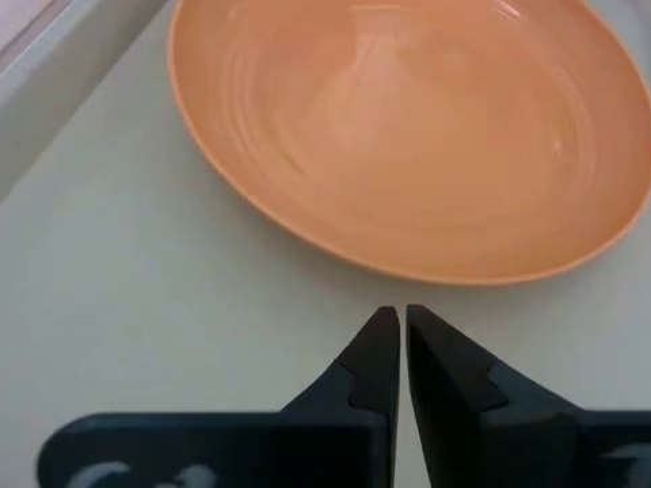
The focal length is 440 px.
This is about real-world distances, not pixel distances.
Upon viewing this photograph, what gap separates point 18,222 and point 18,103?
0.170ft

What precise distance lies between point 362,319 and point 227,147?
0.302ft

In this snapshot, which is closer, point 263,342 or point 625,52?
point 263,342

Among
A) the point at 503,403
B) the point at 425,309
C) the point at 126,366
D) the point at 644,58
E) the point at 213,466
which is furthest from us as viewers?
the point at 644,58

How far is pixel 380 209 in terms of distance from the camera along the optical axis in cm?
19.7

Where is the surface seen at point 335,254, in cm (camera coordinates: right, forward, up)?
(0.4, 16.0, -0.4)

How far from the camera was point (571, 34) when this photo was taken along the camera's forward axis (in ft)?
0.822

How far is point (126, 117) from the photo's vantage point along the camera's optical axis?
21.6 cm

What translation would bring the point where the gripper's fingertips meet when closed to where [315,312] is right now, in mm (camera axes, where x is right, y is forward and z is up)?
(-23, 72, -8)

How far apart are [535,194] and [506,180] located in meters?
0.015

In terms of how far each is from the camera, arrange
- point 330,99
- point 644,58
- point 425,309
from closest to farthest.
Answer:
point 425,309 < point 330,99 < point 644,58

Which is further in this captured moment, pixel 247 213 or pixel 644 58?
pixel 644 58

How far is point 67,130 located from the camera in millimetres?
207

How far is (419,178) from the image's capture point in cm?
21.1

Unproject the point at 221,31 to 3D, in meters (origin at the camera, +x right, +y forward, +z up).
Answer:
(-0.051, 0.221, 0.104)

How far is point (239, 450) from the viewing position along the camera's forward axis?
0.036 meters

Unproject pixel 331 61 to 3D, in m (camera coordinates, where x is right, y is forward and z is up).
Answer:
(0.004, 0.241, 0.099)

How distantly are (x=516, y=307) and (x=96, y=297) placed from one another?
0.174m

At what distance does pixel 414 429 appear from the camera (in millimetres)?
161

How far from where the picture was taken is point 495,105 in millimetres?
241

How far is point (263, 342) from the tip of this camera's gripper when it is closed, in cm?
7.9

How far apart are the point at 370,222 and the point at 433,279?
0.148 feet

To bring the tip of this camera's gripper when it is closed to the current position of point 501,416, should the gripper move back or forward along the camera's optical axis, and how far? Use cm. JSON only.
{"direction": "back", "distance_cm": 5.4}

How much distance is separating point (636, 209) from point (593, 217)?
0.018 metres

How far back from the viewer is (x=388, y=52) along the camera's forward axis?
25.1 cm

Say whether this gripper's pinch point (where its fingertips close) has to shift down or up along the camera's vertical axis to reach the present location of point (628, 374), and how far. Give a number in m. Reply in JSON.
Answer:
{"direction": "down", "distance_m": 0.037}

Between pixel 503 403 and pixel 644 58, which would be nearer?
pixel 503 403
